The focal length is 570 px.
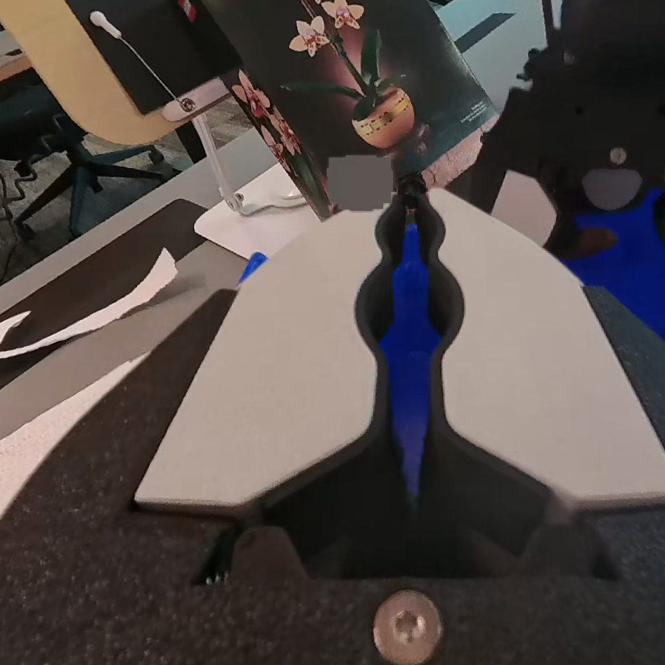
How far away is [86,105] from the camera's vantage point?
45.1 centimetres

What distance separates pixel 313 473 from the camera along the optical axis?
72 millimetres

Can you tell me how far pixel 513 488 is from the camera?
6.8cm

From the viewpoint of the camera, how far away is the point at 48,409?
1.689 ft

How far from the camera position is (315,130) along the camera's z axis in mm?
442

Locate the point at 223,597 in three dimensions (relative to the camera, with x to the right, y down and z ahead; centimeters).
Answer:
(-0.9, 2.3, 5.9)

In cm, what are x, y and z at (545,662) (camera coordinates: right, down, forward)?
(1.8, 2.7, 5.1)

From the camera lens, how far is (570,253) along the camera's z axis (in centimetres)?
25.5

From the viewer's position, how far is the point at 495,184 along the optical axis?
0.723 feet

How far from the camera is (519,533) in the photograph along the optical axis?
0.07m

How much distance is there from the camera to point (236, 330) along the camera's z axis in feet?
0.30

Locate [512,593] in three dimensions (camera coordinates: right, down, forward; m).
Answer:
(0.017, 0.023, 0.055)
